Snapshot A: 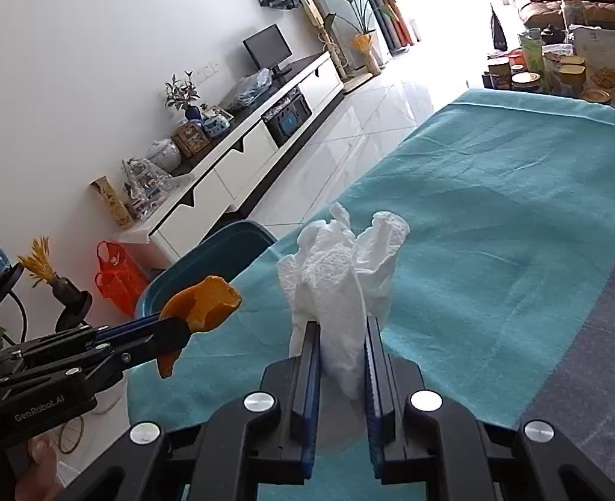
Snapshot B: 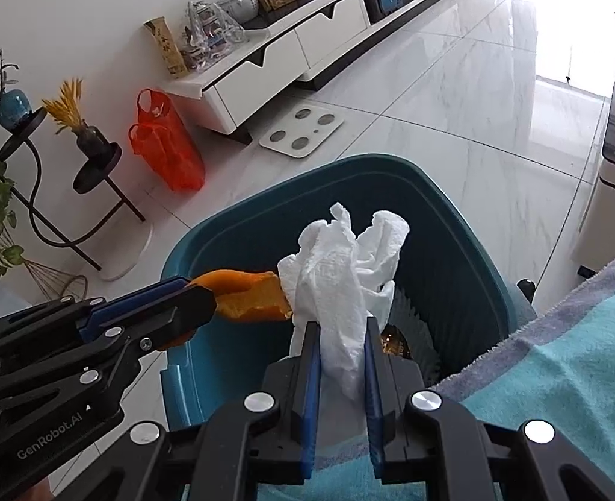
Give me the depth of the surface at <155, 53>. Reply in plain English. The camera is 126.0 cm from the surface at <155, 53>.
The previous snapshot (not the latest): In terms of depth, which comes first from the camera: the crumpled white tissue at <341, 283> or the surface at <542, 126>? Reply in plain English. The crumpled white tissue at <341, 283> is closer.
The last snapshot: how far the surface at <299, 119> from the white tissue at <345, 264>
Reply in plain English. Close to 139.5 cm.
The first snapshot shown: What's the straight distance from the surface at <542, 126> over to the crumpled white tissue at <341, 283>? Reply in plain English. Around 22.7 cm, point to point.
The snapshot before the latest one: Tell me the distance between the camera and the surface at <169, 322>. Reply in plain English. It's 17.6 cm away.
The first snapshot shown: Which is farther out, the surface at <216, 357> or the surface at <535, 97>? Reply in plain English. The surface at <535, 97> is further.
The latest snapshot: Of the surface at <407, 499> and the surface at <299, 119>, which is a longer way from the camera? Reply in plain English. The surface at <299, 119> is farther.
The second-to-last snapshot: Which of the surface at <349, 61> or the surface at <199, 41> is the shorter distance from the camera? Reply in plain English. The surface at <199, 41> is nearer.
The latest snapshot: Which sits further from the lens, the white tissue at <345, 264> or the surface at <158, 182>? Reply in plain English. Looks like the surface at <158, 182>.
